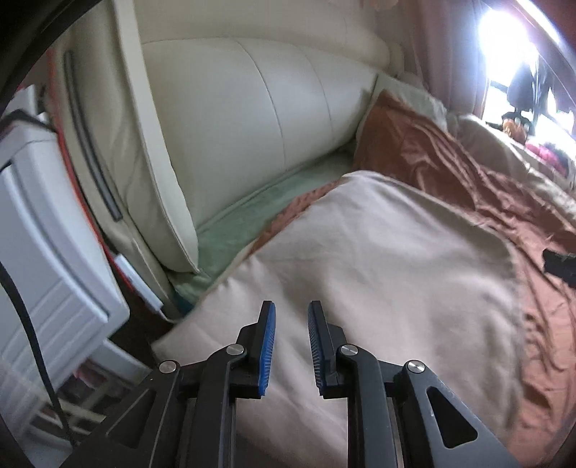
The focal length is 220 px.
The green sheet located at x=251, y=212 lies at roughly 44.9 cm from the camera.
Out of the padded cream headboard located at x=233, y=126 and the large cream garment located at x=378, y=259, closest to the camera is the large cream garment.
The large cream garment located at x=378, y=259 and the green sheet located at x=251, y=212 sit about 30.7 cm from each other.
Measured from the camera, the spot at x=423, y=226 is 24.3 cm away.
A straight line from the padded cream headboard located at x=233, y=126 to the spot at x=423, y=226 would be 34.5 cm long.
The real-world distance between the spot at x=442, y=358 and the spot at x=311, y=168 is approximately 57.2 cm.
